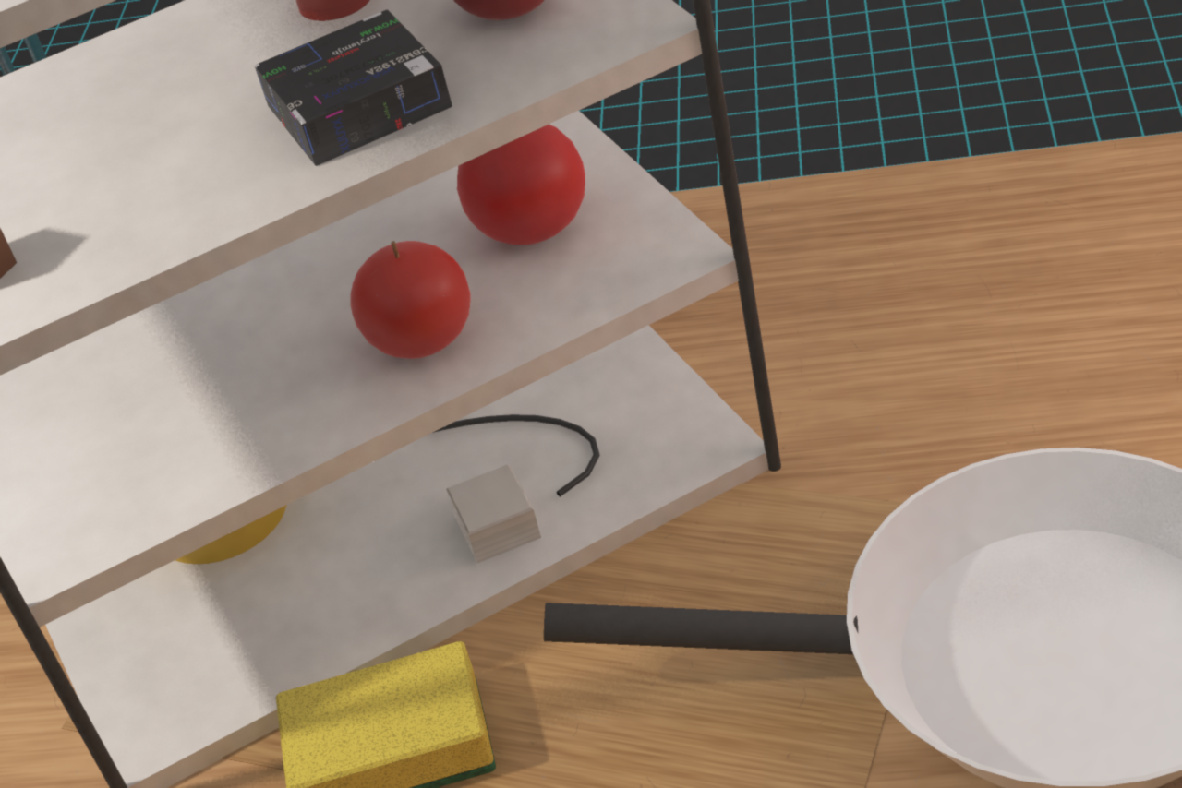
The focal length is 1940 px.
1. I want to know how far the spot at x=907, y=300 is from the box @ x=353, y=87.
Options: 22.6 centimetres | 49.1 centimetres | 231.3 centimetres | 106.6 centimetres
49.1 centimetres
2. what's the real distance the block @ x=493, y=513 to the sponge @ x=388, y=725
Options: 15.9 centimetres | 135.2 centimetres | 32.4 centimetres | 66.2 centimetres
15.9 centimetres
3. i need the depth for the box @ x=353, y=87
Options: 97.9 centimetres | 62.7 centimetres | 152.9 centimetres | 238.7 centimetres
97.9 centimetres
